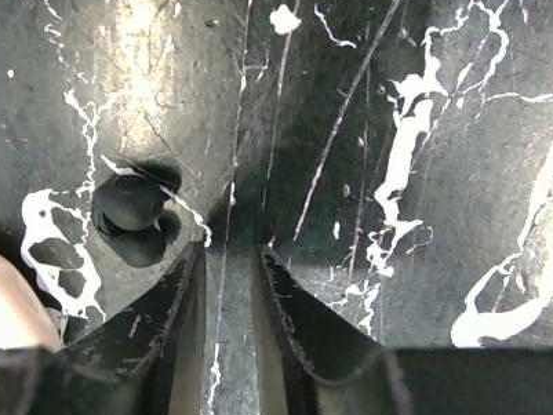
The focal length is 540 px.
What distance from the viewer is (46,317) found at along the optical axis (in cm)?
16.3

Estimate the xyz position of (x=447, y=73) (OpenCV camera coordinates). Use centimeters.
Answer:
(4.0, -3.2, 13.0)

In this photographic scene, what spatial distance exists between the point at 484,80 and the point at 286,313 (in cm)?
7.6

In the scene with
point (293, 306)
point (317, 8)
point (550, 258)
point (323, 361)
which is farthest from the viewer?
point (550, 258)

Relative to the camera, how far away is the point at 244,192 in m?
0.148

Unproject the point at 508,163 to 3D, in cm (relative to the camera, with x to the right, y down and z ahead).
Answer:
(5.7, -1.1, 13.8)

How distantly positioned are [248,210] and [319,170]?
2.3 cm

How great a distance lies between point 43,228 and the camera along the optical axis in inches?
6.24

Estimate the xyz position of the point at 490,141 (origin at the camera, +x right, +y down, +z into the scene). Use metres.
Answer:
(0.052, -0.016, 0.136)

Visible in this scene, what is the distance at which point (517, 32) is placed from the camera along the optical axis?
125 mm

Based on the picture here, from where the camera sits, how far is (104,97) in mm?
140

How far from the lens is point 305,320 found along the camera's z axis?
0.092m

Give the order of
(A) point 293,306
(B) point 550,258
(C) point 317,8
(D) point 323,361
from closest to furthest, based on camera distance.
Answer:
(D) point 323,361 < (A) point 293,306 < (C) point 317,8 < (B) point 550,258

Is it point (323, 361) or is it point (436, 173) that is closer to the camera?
point (323, 361)

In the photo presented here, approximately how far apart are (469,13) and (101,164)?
0.101 metres

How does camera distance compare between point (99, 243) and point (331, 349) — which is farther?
point (99, 243)

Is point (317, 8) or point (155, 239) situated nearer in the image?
point (317, 8)

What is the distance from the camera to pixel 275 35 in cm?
13.0

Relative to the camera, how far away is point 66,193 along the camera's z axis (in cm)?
15.3

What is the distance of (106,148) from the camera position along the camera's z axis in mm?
146

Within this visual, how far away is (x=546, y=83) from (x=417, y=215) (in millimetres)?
44

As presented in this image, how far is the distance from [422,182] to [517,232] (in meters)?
0.028

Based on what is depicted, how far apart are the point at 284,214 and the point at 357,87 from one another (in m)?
0.039
